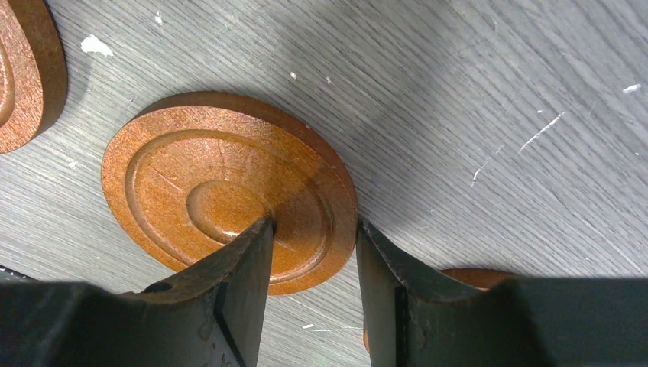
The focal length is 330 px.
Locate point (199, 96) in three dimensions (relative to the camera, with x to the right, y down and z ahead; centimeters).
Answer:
(-4.2, -3.2, 11.4)

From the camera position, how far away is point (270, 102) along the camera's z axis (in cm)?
11.6

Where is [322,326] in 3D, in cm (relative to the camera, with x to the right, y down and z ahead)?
(0.1, 8.9, 21.2)

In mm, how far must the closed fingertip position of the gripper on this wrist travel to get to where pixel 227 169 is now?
47

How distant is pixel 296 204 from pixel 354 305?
0.294 ft

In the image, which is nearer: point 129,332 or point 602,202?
point 129,332

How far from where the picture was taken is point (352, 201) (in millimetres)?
129

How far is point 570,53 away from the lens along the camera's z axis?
9.5cm

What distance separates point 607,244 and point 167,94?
0.618ft

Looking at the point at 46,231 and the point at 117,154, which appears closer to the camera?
the point at 117,154

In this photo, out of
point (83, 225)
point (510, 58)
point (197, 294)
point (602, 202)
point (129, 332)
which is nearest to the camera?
point (129, 332)

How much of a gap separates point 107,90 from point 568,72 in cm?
15.5

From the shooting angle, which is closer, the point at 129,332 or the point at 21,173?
the point at 129,332

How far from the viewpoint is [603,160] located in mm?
116

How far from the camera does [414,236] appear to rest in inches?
5.93

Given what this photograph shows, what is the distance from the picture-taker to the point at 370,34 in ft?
0.32

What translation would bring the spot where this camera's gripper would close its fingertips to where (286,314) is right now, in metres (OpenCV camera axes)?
(-0.018, 0.062, 0.059)

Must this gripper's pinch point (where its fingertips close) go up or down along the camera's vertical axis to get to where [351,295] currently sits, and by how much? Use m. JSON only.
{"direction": "down", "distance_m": 0.043}

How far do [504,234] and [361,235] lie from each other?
66 mm

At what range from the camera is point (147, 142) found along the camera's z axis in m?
0.12

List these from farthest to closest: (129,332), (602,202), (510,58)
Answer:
(602,202) → (510,58) → (129,332)

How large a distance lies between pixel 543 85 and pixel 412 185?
54 mm

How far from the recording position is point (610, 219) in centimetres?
13.1

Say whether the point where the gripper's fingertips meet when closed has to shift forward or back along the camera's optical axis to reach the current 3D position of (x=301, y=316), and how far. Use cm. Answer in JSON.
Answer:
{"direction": "forward", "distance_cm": 5.8}

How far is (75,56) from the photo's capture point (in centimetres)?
11.4

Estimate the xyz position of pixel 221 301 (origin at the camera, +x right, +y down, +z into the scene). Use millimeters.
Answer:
(-22, 25, 73)
